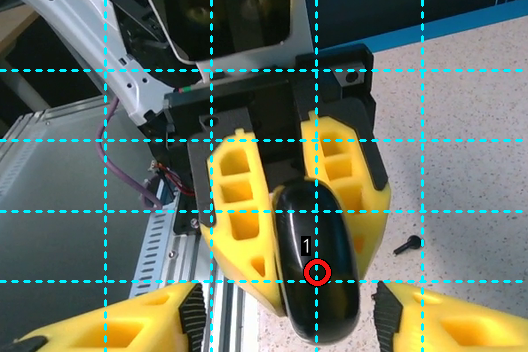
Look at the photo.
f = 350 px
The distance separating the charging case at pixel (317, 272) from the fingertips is 0.012 m.
